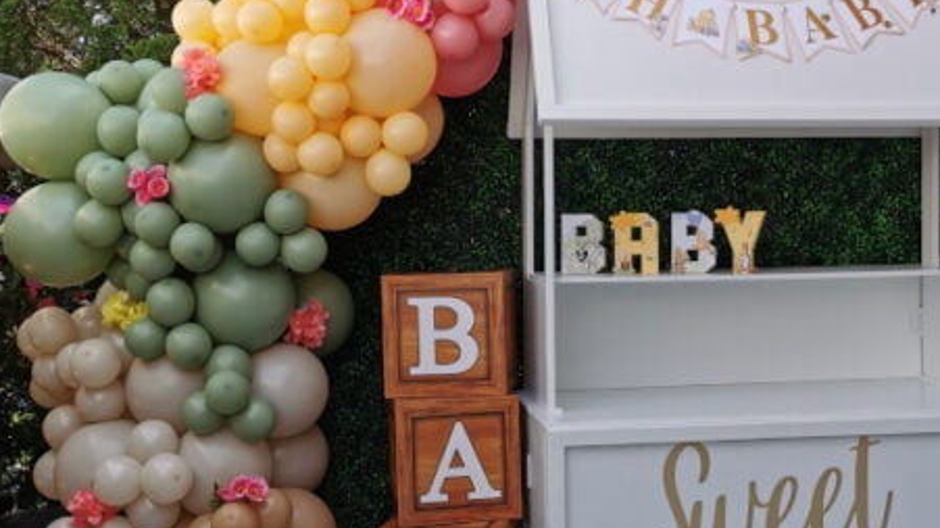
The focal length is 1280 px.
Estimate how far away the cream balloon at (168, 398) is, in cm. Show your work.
Endpoints: (131, 362), (199, 389)
Real span ≈ 17.6 cm
Span in pixels = sqrt((199 - 131)^2 + (389 - 362)^2) = 73 px
Distance = focal length * real span / span in pixels = 1280 * 17.6 / 73 = 308.6 cm
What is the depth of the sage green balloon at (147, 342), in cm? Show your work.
Endpoints: (147, 317), (147, 362)
Real span ≈ 10.7 cm
Span in pixels = 362 - 317 = 45 px
Distance = focal length * real span / span in pixels = 1280 * 10.7 / 45 = 304.4 cm
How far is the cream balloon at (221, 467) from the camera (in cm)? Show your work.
Endpoints: (180, 454), (271, 455)
Real span ≈ 21.9 cm
Span in pixels = sqrt((271 - 180)^2 + (455 - 454)^2) = 91 px
Distance = focal length * real span / span in pixels = 1280 * 21.9 / 91 = 308.0 cm
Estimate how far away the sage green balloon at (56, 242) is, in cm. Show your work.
Endpoints: (3, 249), (111, 250)
Real span ≈ 25.3 cm
Span in pixels = sqrt((111 - 3)^2 + (250 - 249)^2) = 108 px
Distance = focal length * real span / span in pixels = 1280 * 25.3 / 108 = 299.9 cm
